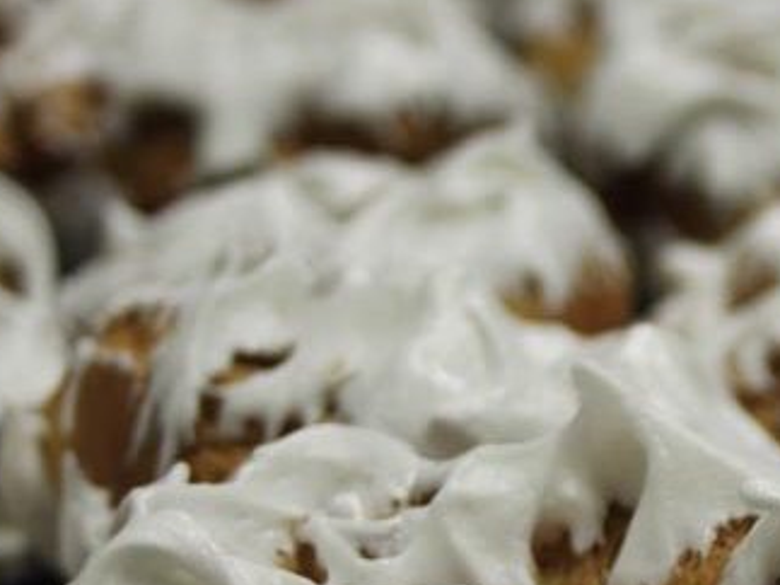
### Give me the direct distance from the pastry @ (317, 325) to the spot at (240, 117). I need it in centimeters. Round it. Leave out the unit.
12

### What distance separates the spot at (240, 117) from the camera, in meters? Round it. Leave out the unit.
0.52

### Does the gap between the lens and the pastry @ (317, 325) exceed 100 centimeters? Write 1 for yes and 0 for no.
0

